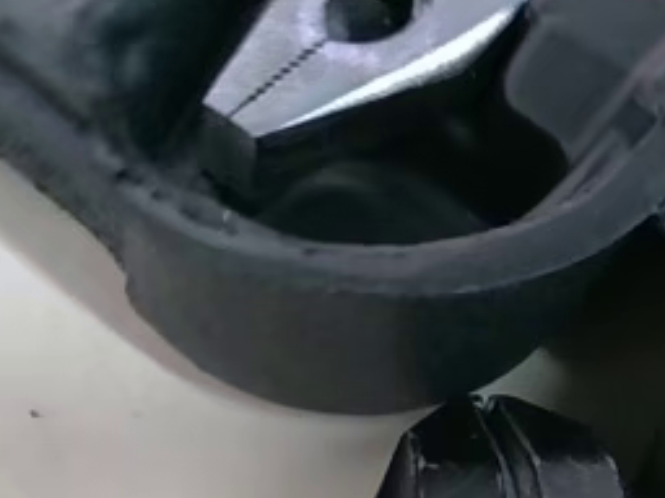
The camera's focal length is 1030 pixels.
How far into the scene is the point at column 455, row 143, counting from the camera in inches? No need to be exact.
Looks like 4 inches.
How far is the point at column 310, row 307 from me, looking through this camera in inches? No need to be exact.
Looks like 3 inches.
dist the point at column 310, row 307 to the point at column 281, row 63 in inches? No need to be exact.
Approximately 1 inch.
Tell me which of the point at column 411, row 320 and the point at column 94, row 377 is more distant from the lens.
The point at column 94, row 377 is farther.
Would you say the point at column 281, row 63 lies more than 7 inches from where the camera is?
No
